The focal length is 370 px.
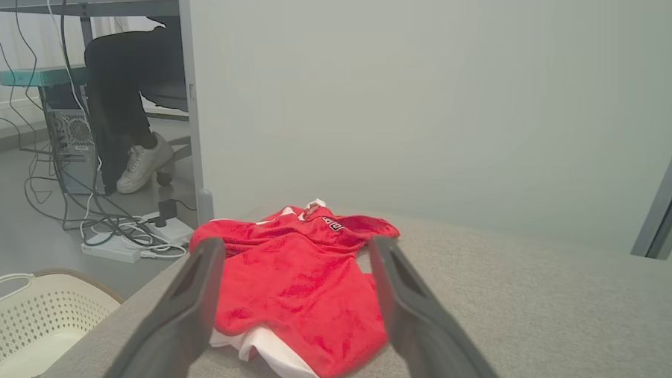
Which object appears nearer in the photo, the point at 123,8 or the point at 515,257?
the point at 515,257

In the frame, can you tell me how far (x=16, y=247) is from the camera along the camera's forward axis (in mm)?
1137

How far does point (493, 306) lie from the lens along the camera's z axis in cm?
35.2

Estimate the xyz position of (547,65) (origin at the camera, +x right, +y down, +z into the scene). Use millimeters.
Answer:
(370, -217, 687)

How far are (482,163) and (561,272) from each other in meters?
0.38

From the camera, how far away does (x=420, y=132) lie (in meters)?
0.78

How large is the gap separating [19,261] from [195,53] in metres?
0.90

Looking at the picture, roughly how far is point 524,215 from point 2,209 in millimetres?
1785

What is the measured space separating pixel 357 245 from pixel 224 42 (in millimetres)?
616

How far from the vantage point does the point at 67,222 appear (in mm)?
1301

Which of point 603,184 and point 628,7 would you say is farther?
point 603,184

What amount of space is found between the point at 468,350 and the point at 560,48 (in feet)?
2.48

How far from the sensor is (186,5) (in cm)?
79.6

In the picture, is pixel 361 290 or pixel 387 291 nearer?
pixel 387 291

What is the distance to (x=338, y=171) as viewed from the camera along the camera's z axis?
0.85 meters

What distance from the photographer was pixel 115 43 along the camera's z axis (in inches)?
46.88

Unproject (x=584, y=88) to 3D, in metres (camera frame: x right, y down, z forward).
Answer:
(0.433, -0.176, 0.685)

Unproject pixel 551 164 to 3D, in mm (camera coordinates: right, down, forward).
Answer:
(406, -46, 740)

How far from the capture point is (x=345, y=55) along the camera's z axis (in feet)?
2.49

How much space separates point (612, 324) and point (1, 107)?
91.68 inches

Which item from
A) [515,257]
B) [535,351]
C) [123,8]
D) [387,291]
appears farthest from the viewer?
[123,8]

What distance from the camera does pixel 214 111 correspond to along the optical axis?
34.52 inches

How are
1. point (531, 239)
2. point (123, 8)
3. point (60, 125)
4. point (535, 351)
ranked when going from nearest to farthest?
point (535, 351) < point (531, 239) < point (123, 8) < point (60, 125)
